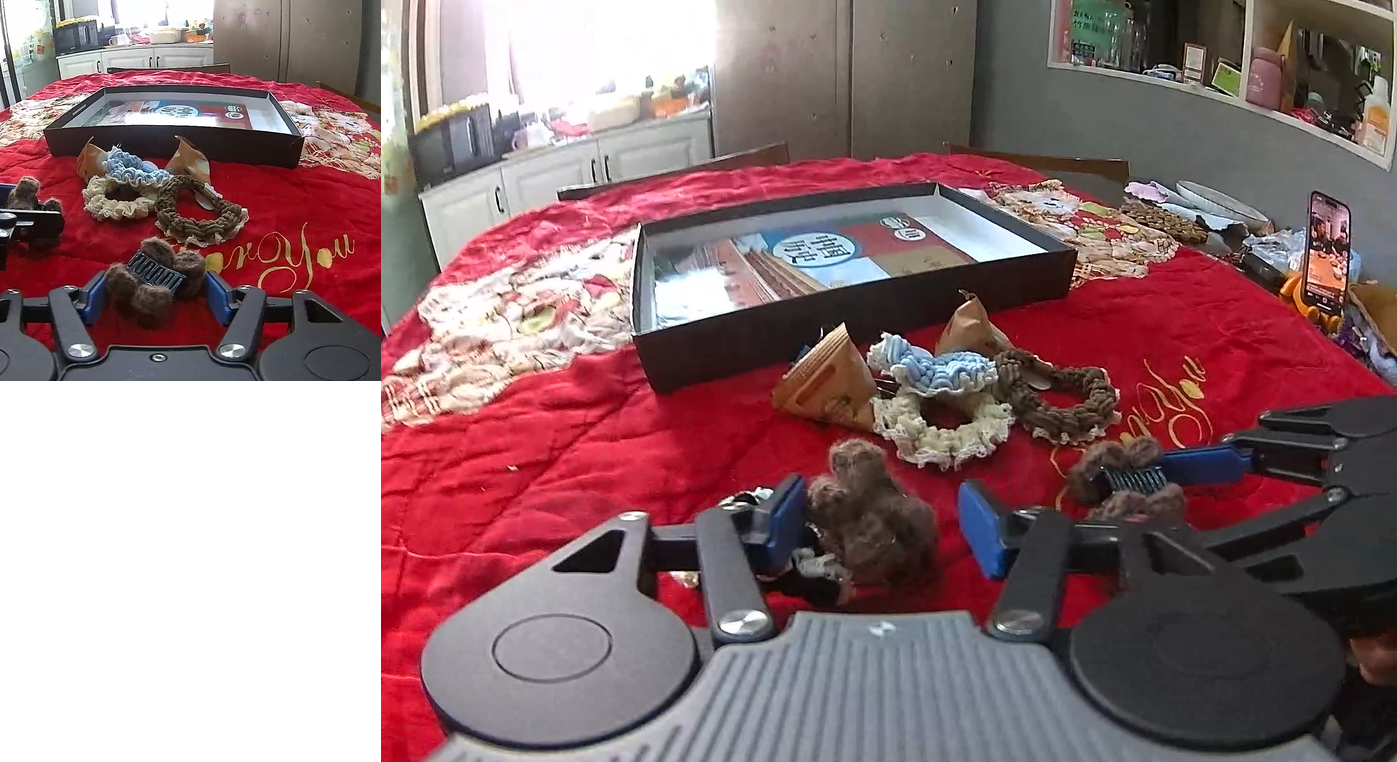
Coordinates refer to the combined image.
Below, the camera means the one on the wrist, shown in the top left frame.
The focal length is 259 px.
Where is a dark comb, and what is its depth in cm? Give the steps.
Position in the image: (154, 281)
Edges: (130, 259), (179, 287)
Size in the image = sqrt((179 - 130)**2 + (287 - 259)**2) = 56 px
Real size ~ 3.1 cm
Depth = focal length * real size / size in the image = 259 * 3.1 / 56 = 14.3 cm
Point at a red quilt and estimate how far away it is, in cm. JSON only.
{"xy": [333, 209], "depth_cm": 21.0}
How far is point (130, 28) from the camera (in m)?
1.807
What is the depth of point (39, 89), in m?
1.944
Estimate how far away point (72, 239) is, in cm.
19.9
